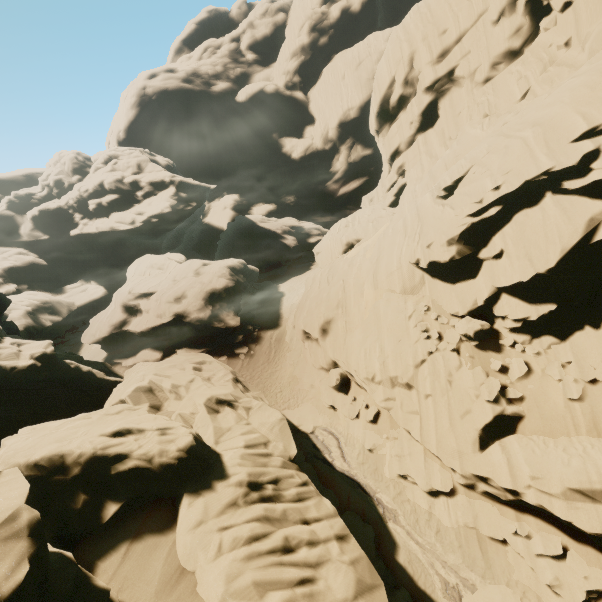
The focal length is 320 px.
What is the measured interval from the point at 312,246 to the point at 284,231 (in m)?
5.27

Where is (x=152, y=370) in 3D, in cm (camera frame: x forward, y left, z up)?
(1709, 792, -372)

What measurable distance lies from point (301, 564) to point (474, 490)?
28.1 ft

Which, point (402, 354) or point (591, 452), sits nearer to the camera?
point (591, 452)

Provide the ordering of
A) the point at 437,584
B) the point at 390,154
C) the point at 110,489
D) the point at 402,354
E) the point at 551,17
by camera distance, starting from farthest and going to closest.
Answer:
the point at 390,154
the point at 551,17
the point at 402,354
the point at 437,584
the point at 110,489

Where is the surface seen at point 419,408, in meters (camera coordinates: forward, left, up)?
(15.69, -5.84, -5.30)

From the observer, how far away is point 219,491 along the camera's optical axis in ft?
35.0

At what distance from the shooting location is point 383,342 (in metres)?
18.0

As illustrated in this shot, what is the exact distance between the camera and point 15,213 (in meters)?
54.3

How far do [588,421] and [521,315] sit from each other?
4.59m

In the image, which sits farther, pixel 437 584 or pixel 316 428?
pixel 316 428

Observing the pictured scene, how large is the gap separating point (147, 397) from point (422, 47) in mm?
35610

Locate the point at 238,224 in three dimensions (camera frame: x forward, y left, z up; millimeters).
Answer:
(56320, 10965, 13390)

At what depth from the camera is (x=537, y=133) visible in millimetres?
14228

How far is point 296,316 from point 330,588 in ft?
58.6

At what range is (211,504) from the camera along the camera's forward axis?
10177 mm

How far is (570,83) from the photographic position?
1486 centimetres

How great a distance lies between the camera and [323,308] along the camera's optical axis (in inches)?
911

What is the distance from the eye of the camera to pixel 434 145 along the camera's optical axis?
103ft

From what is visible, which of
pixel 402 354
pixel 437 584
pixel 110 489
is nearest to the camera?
pixel 110 489

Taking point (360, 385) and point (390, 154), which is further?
point (390, 154)

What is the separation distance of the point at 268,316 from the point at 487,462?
2412 cm

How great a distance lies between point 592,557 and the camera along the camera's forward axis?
10.8m
